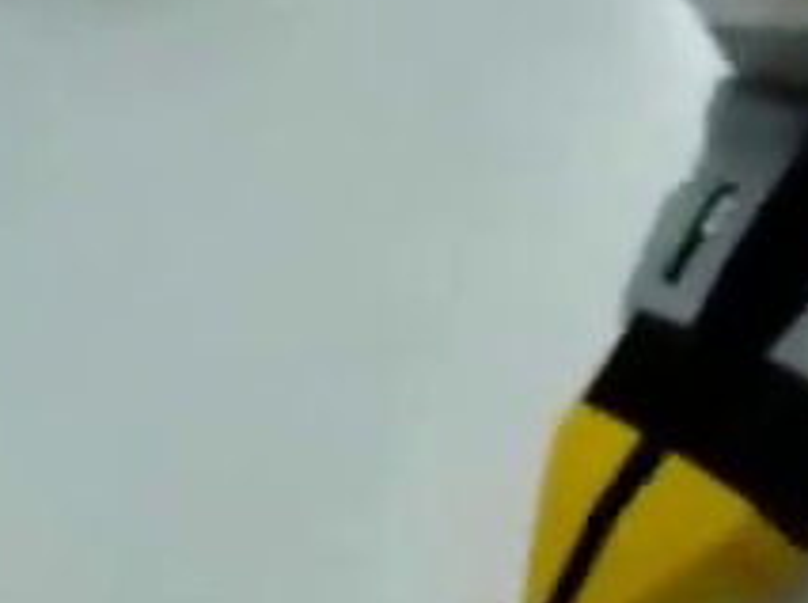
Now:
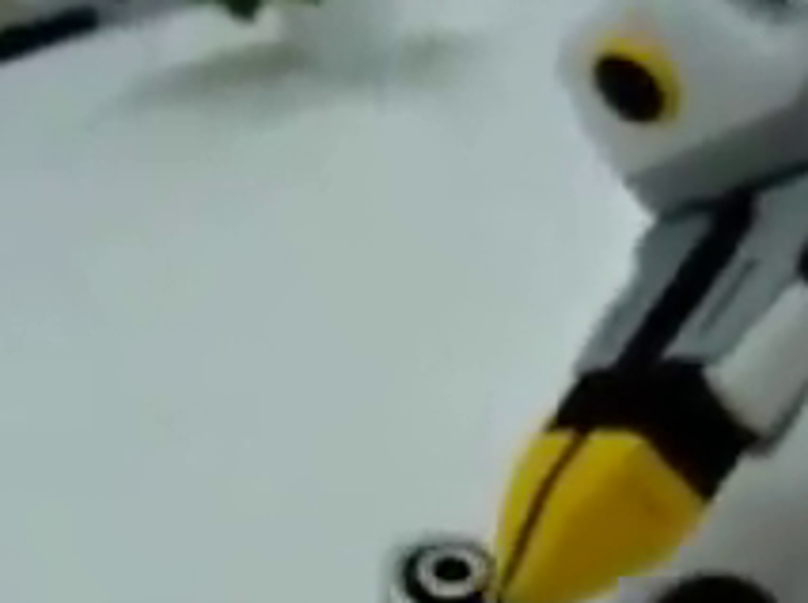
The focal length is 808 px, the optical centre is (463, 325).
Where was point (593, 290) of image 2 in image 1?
[641, 175]
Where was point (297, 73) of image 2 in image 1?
out of view
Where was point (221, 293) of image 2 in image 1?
[129, 193]
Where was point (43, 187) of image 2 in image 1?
out of view
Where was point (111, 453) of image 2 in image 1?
out of view
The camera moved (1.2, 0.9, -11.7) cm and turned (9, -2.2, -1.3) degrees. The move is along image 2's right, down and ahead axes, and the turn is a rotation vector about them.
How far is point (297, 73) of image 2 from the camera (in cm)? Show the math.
Same point in image 1: out of view, so can't triangulate
Estimated depth ≈ 82.5 cm
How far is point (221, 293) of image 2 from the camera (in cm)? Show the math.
Same point in image 1: (129, 193)
Lens distortion: too large to triangulate
Estimated depth ≈ 41.4 cm
